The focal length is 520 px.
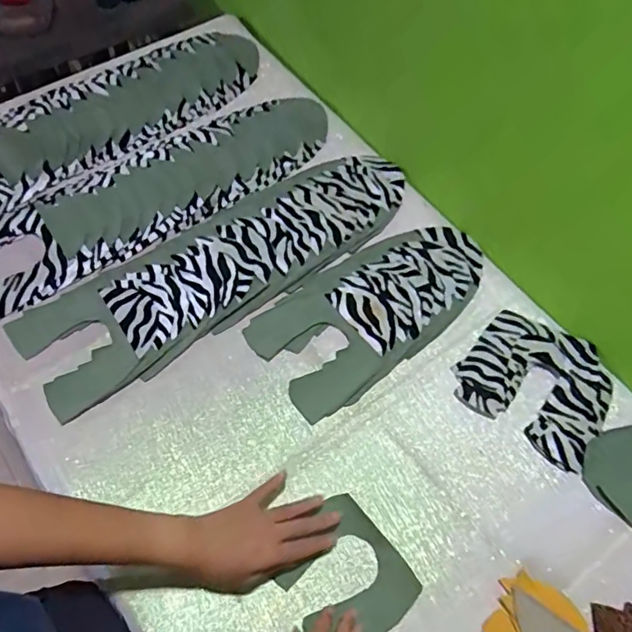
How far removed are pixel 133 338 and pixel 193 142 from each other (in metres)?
0.338

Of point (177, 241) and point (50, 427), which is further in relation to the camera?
point (177, 241)

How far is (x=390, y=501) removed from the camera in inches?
21.85

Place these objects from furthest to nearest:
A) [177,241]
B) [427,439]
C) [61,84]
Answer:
[61,84]
[177,241]
[427,439]

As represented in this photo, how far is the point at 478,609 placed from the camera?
1.647ft

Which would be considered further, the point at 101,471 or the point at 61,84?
the point at 61,84

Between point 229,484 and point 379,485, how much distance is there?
0.164 m

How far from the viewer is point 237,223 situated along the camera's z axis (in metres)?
0.710

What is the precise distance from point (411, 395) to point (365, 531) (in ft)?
0.556

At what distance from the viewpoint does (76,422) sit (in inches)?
21.38

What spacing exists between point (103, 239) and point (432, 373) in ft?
1.464

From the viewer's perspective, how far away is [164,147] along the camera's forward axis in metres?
0.768

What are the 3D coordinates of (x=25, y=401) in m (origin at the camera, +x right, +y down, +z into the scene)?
(-0.327, 0.097, 0.546)

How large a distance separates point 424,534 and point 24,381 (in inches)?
18.63

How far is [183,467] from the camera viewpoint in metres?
0.540

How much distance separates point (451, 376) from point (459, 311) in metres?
0.095

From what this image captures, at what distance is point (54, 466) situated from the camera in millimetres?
511

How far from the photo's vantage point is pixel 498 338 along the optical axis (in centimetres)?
66.3

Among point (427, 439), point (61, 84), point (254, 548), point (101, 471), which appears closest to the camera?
point (254, 548)

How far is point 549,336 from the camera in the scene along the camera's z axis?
0.669 metres

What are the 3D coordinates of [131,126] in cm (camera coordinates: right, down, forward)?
(-27.5, -27.5, 77.2)

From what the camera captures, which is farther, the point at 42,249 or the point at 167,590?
the point at 42,249

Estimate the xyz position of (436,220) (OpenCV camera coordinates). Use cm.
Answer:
(16.2, -12.6, 75.2)
